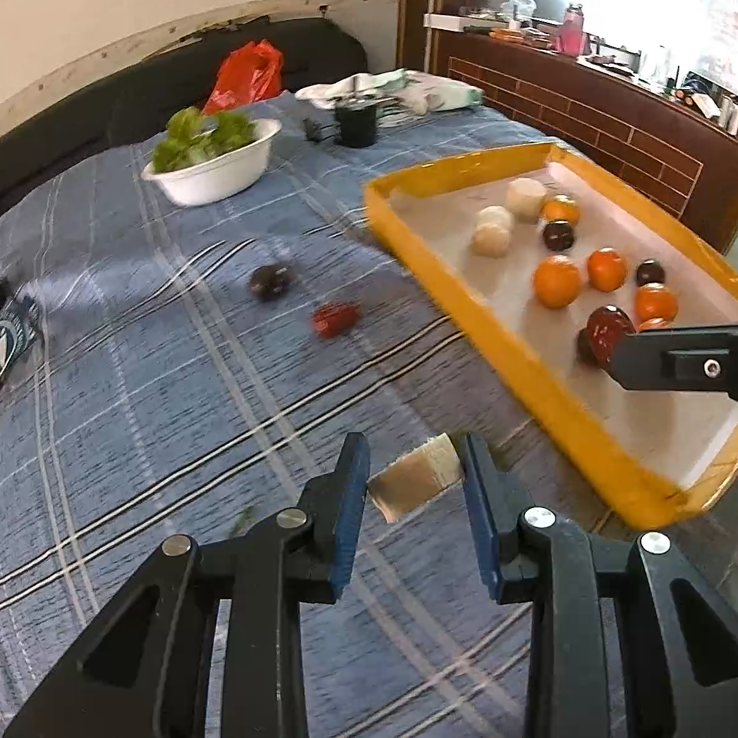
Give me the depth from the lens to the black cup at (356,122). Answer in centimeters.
Around 41.4 cm.

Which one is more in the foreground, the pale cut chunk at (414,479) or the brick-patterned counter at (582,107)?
The pale cut chunk.

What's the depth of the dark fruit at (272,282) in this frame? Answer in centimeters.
Around 25.3 cm.

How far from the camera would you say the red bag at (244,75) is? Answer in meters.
Around 0.815 m.

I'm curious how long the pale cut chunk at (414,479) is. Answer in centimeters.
Around 2.9 cm.

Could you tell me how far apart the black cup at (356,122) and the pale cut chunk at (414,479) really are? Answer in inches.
Around 17.3 in.

